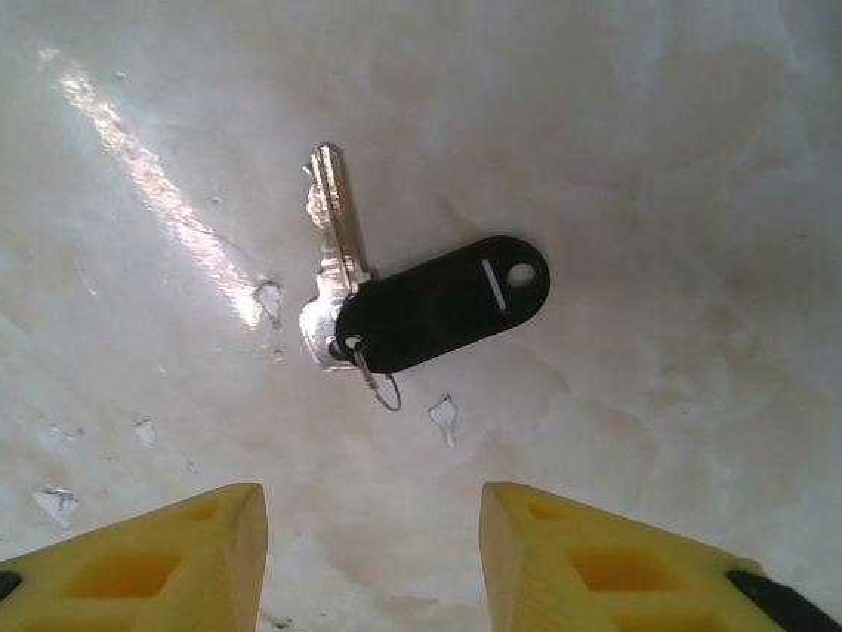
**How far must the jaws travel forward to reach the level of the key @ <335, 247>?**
1.9 in forward.

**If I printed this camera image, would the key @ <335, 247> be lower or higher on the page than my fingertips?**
Higher.

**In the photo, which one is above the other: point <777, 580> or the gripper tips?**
The gripper tips.

